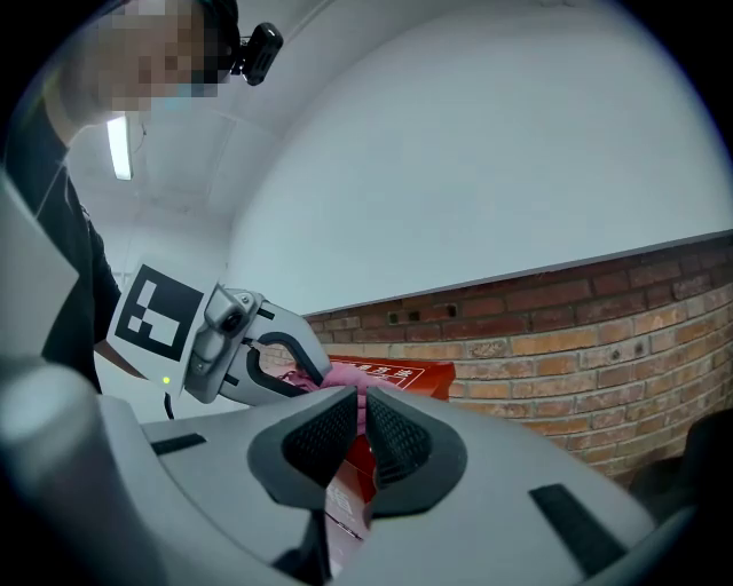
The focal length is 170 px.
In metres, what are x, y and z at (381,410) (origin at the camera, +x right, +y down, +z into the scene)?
(0.011, 0.059, 0.085)

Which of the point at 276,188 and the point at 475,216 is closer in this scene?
the point at 475,216

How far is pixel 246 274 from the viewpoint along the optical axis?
53.49 inches

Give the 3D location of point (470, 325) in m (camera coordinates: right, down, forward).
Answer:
(0.300, 0.068, 0.433)

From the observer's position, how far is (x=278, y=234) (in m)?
0.920

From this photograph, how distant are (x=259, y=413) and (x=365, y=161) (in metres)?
0.698

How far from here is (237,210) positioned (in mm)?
2037

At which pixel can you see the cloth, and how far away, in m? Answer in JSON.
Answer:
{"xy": [340, 373], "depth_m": 0.140}

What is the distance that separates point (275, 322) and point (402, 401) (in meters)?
0.126

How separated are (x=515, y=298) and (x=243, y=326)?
54.4 cm

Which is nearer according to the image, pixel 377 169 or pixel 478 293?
pixel 478 293

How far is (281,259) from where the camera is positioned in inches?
34.55

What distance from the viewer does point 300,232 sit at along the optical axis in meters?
0.752

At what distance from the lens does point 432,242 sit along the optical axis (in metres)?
0.369

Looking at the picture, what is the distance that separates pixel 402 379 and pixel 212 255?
9.917 feet

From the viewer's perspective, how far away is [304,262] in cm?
71.5

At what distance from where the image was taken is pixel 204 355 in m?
0.102

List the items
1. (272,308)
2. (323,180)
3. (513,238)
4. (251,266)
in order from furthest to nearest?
1. (251,266)
2. (323,180)
3. (513,238)
4. (272,308)
